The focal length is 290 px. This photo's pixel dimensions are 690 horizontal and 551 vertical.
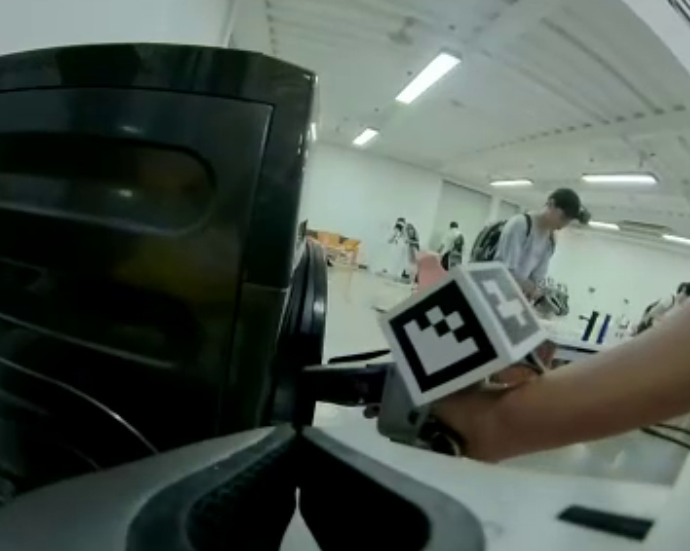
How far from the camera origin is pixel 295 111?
0.15m

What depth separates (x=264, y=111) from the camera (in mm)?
147

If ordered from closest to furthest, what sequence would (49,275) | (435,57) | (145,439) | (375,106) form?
(49,275)
(145,439)
(435,57)
(375,106)

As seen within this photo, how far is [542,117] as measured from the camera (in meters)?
3.29

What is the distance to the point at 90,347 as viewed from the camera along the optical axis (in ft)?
0.52

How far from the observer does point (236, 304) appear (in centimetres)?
17.1

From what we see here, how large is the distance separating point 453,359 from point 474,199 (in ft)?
22.23

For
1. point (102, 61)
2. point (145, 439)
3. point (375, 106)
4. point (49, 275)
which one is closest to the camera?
point (102, 61)

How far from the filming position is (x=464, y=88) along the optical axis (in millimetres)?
3203

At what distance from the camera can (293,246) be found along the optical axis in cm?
16.9

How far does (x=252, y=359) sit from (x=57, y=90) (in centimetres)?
22.3

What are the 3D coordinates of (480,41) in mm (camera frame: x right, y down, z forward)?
(1231, -1987, 2105)

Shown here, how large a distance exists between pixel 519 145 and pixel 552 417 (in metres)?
5.41

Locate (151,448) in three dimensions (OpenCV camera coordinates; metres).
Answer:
(-0.151, 0.142, 0.182)

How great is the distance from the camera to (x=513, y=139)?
4.26m

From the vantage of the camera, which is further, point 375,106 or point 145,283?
point 375,106

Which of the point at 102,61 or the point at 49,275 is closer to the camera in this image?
the point at 102,61

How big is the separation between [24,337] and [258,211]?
21.6cm

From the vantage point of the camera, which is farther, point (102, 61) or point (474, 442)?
point (474, 442)

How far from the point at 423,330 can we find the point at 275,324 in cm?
9.2

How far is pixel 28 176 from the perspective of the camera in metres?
0.12

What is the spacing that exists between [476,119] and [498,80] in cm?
118.6

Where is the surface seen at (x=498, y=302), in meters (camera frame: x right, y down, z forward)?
(0.093, 0.016, 0.174)
